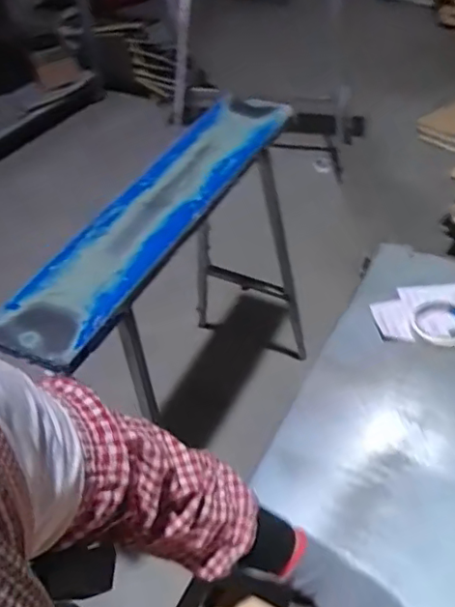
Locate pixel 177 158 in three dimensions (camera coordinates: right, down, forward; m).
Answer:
(-0.109, -0.313, 1.298)

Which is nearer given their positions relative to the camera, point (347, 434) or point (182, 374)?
point (347, 434)

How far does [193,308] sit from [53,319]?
3.427ft

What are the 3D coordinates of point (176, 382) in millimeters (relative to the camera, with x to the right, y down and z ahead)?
(-184, 284, 2083)

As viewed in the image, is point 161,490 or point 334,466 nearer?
point 161,490

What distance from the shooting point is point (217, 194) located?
123.1 cm

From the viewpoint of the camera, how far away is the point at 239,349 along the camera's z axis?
197.8 centimetres

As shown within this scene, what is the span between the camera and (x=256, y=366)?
193.7cm

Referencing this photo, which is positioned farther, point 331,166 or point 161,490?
point 331,166

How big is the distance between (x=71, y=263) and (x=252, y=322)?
98.6 centimetres

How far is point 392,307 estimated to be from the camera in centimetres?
89.2

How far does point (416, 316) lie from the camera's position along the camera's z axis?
86.6 centimetres

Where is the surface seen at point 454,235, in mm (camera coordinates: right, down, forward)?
(836, -249, 2146)

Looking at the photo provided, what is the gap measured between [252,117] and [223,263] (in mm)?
496

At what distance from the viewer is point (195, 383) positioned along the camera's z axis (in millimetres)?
2055

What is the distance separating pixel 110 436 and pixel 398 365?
0.560 metres

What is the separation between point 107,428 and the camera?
345mm

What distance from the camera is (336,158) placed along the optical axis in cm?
282.3

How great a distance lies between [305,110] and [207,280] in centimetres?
124.8

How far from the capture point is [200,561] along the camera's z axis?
1.543 feet

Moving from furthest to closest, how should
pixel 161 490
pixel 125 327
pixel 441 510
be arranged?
pixel 125 327, pixel 441 510, pixel 161 490

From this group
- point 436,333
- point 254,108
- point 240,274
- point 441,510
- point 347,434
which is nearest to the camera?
point 441,510

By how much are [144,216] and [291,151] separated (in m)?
1.849
